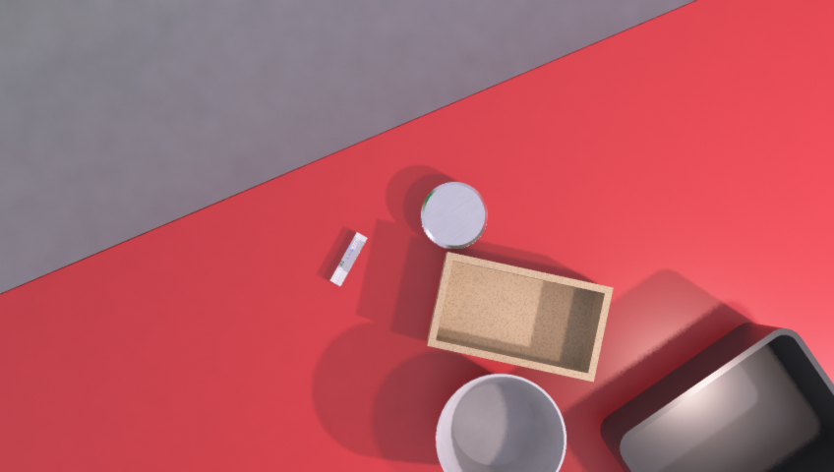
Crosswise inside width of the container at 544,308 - 4 in
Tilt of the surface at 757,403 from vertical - 90°
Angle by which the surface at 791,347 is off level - 90°
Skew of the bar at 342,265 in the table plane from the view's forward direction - 28°
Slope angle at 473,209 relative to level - 0°
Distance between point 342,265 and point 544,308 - 10 in
